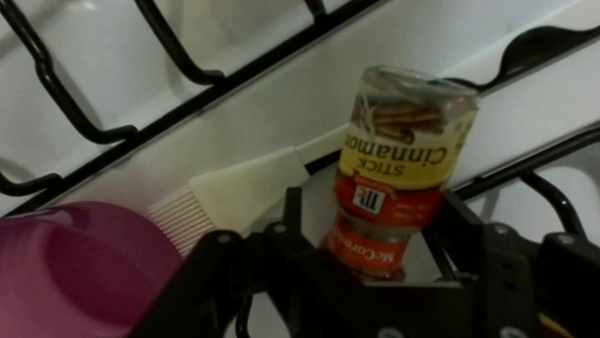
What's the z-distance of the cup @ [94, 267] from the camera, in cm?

22.0cm

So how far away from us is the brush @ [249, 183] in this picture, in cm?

19.5cm

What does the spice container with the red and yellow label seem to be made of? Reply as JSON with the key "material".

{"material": "glass"}

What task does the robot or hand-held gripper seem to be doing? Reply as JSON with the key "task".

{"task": "grasping or holding a jar of cinnamon sticks"}

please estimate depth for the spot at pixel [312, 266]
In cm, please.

9.4cm

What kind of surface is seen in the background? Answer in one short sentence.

It is a white stovetop with black metal grates.

